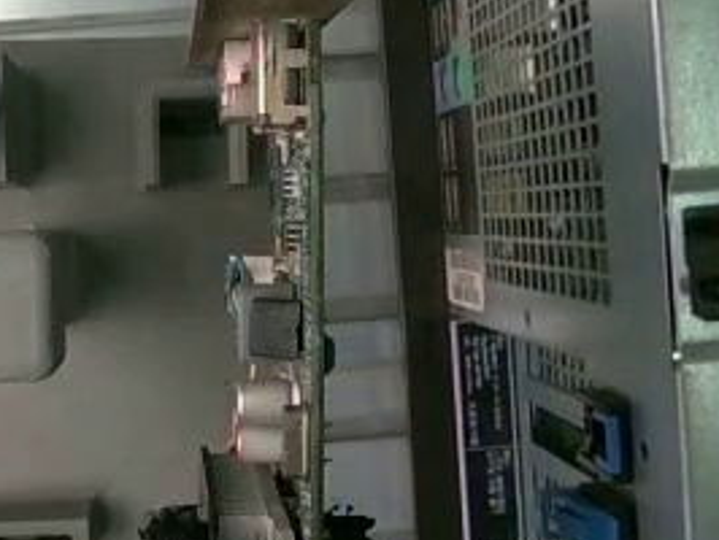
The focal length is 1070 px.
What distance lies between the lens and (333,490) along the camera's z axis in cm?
35.9

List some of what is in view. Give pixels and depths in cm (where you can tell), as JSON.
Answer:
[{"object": "open computer case", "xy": [612, 71], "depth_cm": 20.8}, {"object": "gpu", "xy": [287, 263]}]

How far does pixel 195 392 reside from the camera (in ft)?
1.128

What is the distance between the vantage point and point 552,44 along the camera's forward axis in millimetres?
237

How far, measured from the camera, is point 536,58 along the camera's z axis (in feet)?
0.821

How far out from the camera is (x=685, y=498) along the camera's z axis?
19.6 centimetres

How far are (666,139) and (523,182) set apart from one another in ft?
0.248

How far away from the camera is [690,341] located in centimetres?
19.5

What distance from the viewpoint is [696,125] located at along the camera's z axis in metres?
0.192

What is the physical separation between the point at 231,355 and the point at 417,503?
0.249 feet

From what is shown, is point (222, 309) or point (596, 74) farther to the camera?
point (222, 309)

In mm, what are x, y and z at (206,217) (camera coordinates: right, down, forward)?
(-50, -17, 342)

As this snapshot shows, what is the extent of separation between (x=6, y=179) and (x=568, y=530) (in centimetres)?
17.5

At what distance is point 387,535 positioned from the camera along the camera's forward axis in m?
0.362

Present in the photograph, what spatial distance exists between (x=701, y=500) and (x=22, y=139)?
21.5cm

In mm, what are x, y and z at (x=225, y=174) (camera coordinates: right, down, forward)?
(-42, -30, 328)

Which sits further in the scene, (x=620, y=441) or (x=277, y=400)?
(x=620, y=441)
